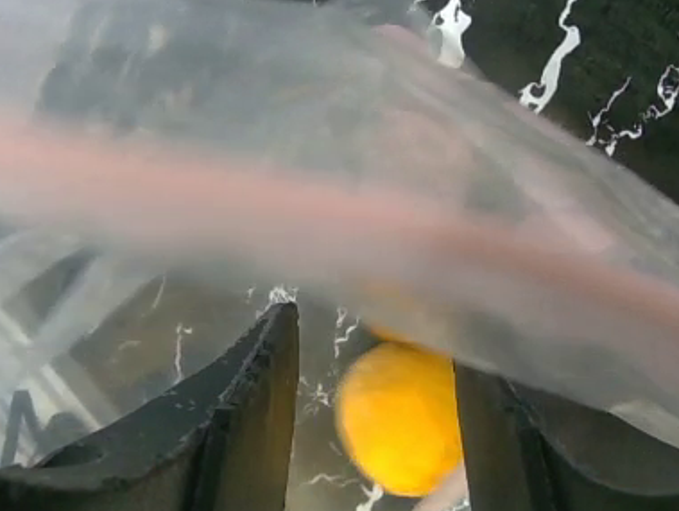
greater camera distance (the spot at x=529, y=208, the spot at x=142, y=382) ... The spot at x=142, y=382
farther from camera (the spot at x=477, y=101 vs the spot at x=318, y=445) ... The spot at x=318, y=445
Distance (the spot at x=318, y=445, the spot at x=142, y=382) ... 5.3 inches
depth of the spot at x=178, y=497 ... 2.6 inches
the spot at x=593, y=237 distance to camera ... 12.4 inches
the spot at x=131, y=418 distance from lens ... 3.6 inches
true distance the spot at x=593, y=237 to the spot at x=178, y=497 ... 11.1 inches
